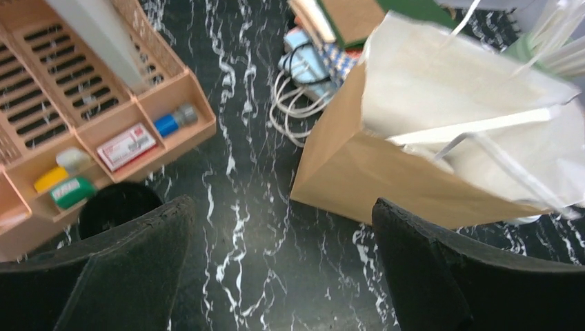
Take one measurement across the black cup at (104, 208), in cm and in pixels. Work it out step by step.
Real span: about 8.0 cm
Endpoints: (78, 219), (152, 189)
Apparent span = sqrt((152 - 78)^2 + (219 - 189)^2) = 80 px
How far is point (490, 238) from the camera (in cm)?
52.4
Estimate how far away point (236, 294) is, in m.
0.415
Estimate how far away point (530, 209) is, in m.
0.257
